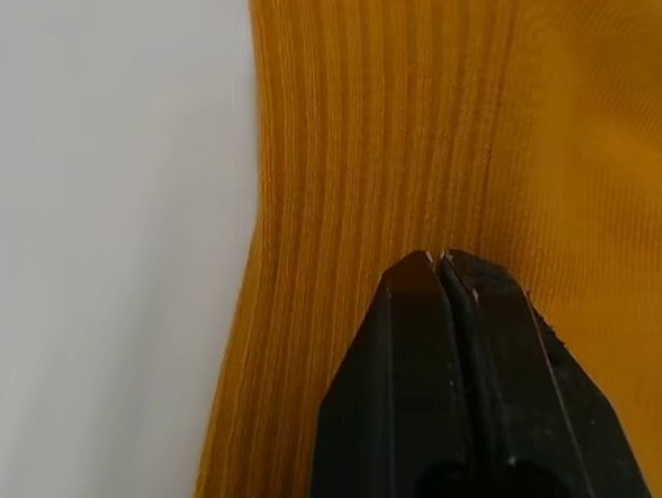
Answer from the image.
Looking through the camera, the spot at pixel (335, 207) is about 10 centimeters away.
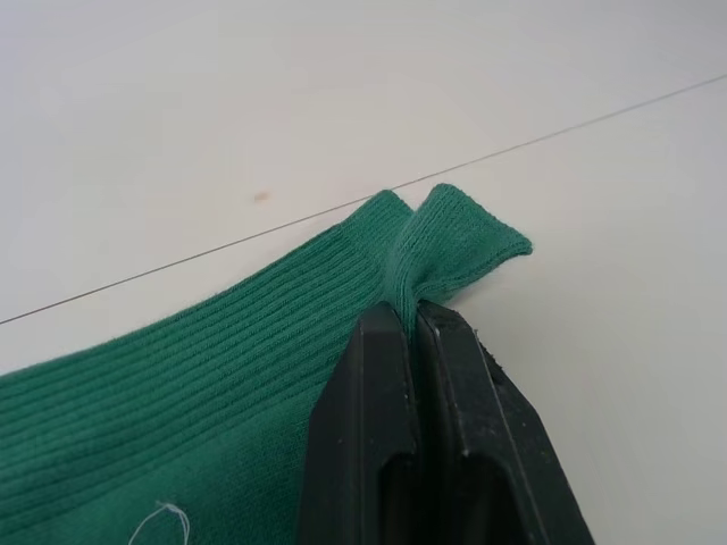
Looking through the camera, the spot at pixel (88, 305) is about 13 centimeters away.
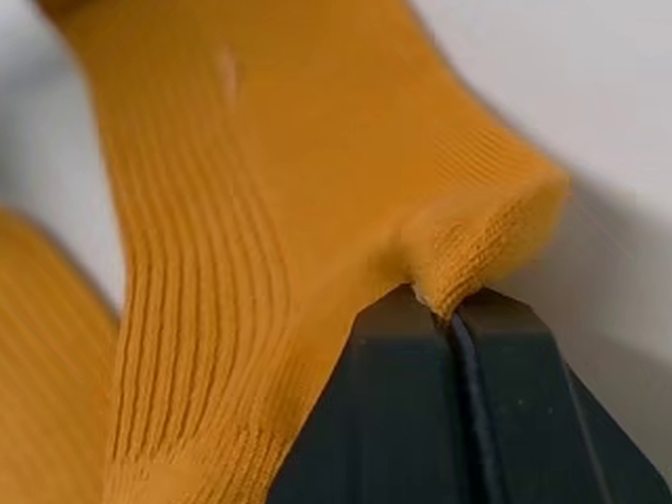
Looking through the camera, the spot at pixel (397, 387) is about 7 centimeters away.
